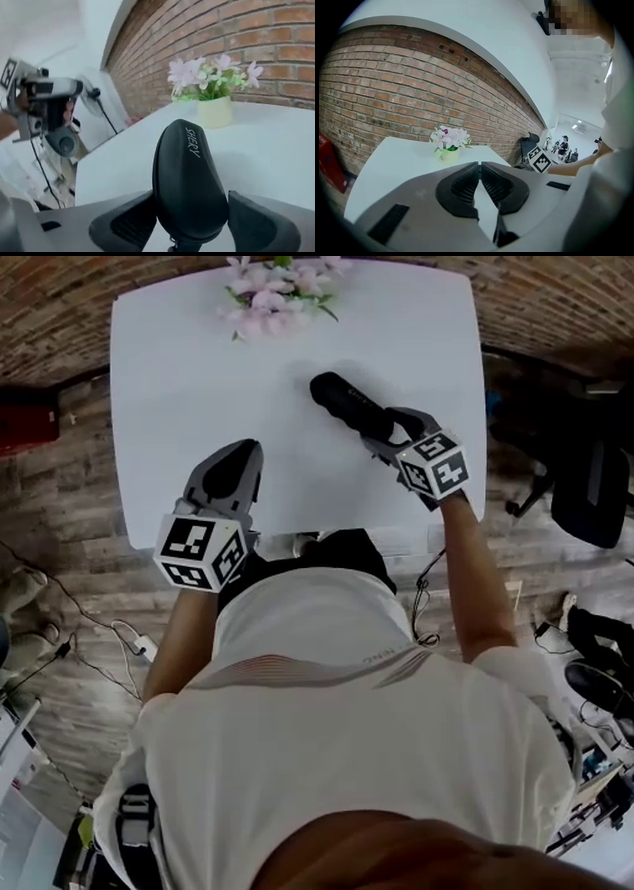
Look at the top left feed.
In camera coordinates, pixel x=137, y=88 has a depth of 142.8 cm.
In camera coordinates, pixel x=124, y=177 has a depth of 30.4 cm.
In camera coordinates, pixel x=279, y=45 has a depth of 20.1 cm.
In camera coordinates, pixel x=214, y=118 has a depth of 28.6 cm.
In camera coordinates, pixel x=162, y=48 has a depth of 70.0 cm.
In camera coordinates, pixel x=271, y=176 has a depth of 12.0 cm.
